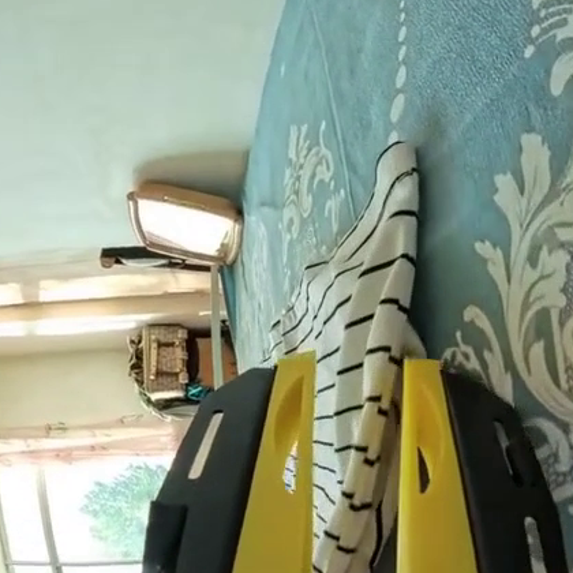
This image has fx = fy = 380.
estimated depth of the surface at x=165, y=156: 1044 millimetres
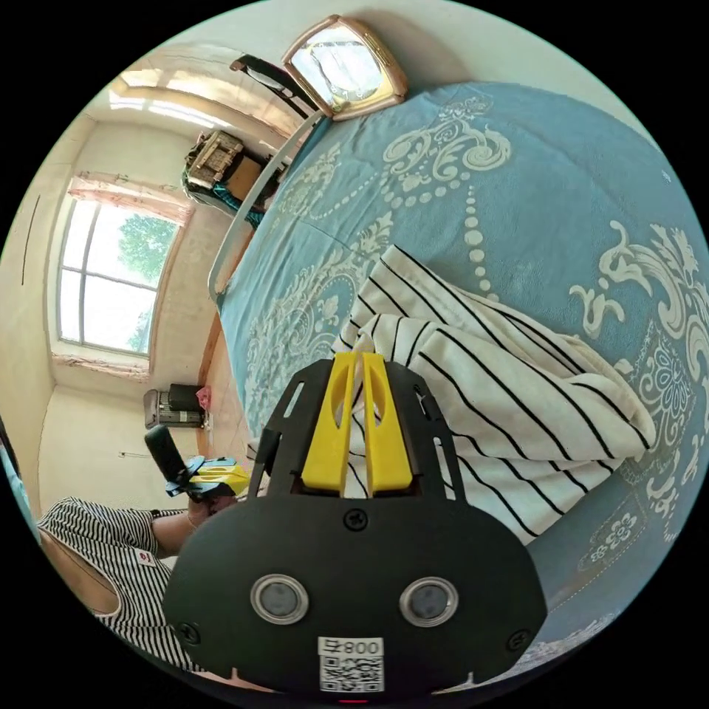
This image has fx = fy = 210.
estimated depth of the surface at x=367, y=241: 269 millimetres
